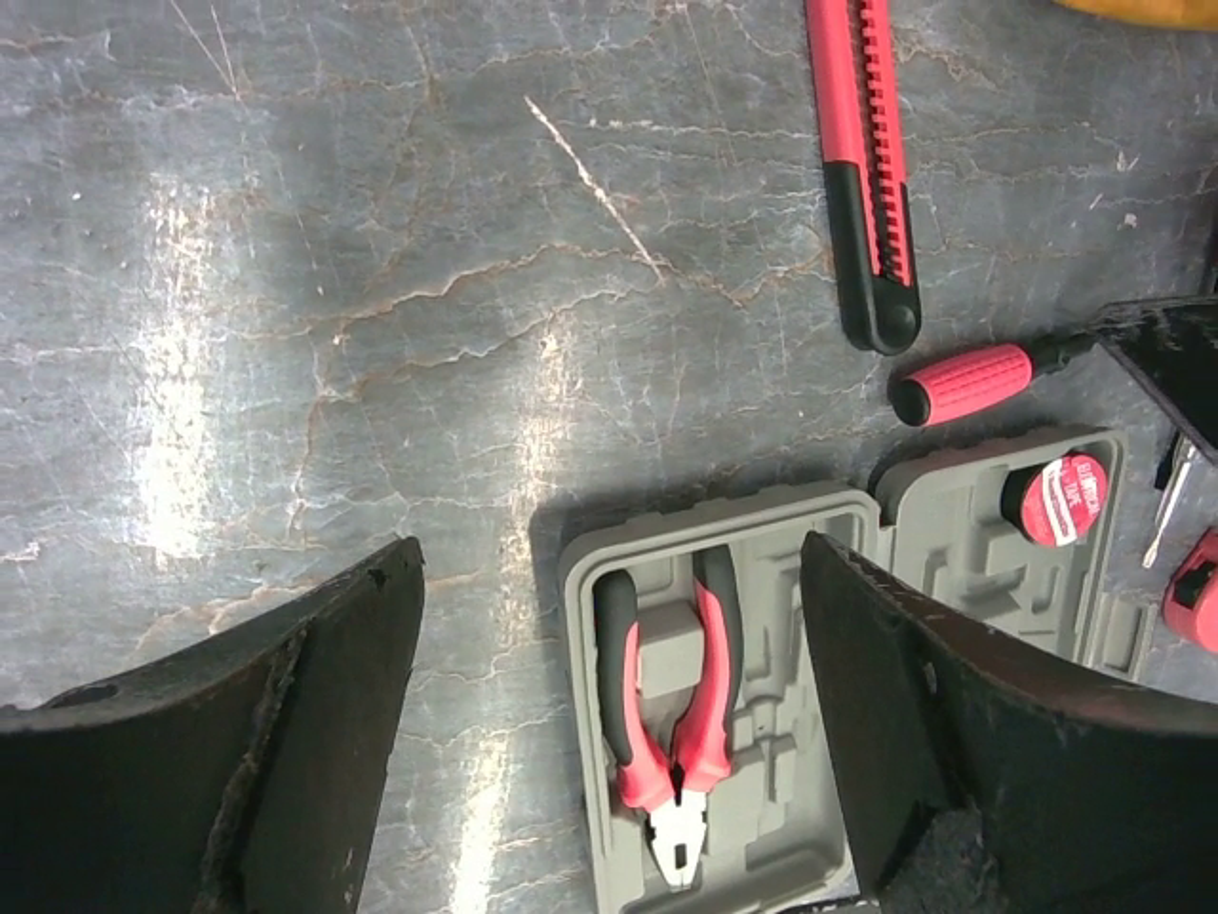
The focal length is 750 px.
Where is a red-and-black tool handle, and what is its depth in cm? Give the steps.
Pixel: (857, 86)
Endpoints: (824, 180), (904, 171)
Apparent size = √((904 − 824)² + (180 − 171)²) = 81 px
Actual size ≈ 2.6 cm
Depth = focal length × actual size ÷ apparent size = 750 × 2.6 ÷ 81 = 24.1 cm
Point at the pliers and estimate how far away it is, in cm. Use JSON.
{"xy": [670, 791], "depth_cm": 28.6}
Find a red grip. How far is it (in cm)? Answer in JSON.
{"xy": [971, 381], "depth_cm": 27.6}
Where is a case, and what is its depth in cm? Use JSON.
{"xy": [933, 524], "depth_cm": 31.8}
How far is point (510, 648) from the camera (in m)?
0.268
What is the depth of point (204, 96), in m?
0.185
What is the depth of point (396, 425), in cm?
22.8
